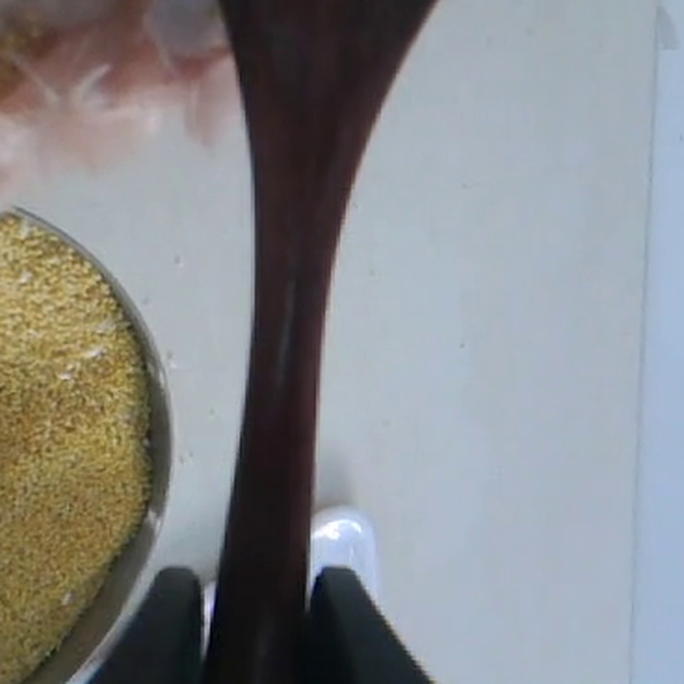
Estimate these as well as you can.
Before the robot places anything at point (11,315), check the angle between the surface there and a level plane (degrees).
28
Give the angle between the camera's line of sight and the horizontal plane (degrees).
41
